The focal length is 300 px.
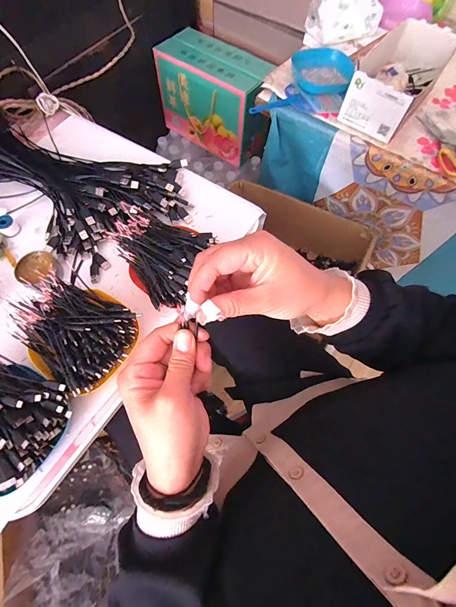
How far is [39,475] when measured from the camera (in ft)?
1.237

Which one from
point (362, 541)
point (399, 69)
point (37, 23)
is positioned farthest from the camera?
point (37, 23)

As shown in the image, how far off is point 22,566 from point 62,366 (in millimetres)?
436

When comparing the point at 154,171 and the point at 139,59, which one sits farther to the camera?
the point at 139,59

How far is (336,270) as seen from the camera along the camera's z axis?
0.979 ft

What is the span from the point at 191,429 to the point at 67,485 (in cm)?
68.9

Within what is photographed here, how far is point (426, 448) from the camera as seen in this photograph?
0.259 meters

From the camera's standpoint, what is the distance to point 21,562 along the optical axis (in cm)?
53.4

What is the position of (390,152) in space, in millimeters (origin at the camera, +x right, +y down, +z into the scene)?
(327, -305, 602)

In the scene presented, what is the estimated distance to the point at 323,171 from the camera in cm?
71.6

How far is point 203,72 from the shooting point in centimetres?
80.1

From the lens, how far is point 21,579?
0.521 metres

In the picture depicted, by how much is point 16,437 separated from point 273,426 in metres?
0.295

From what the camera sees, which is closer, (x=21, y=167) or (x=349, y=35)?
(x=21, y=167)

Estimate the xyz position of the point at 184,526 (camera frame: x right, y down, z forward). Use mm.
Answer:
(-33, 171, 229)

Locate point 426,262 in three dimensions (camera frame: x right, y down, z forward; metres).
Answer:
(0.503, -0.104, 0.756)

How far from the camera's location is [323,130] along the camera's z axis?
63.4 cm

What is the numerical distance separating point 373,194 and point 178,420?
67.9 cm

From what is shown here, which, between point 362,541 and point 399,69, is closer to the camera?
point 362,541

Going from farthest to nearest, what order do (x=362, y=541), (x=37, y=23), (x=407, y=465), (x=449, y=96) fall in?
1. (x=37, y=23)
2. (x=449, y=96)
3. (x=407, y=465)
4. (x=362, y=541)

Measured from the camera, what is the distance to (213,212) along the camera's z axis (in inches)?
21.79

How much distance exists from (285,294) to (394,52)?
2.552 feet

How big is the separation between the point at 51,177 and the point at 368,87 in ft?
1.980
